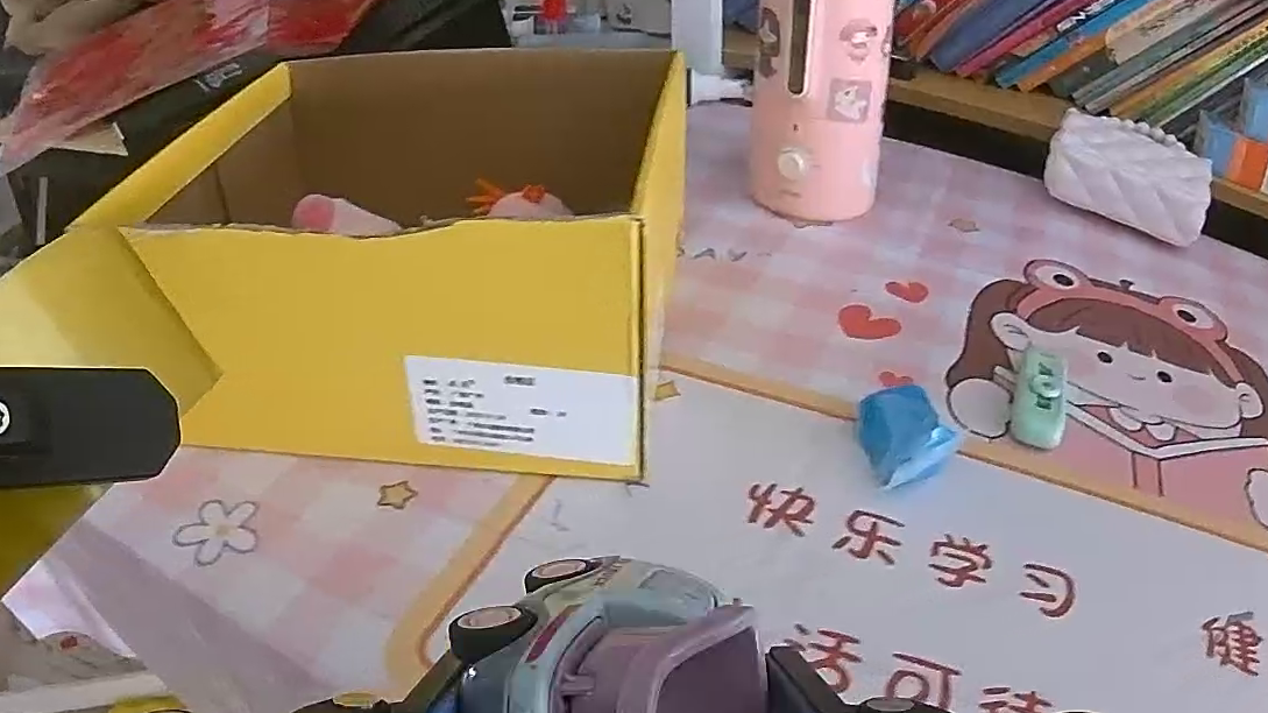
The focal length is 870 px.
Should the operator aim the camera further left or right to push the blue crumpled packet at 901,435 out of the frame sooner?
left
If a ripple spread out evenly in all directions from the camera, which object would it pass second, the blue crumpled packet at 901,435 or the white quilted purse?
the white quilted purse
Which is safer from a crop that removes the top part of the photo, the blue crumpled packet at 901,435 or the white quilted purse?
the blue crumpled packet
Which vertical line of a 3x3 composition grid lies farther from the yellow cardboard box at 417,311: left or right?
right
In a top-bottom mirrored copy of this photo, which side shows the white quilted purse, right or left?
right
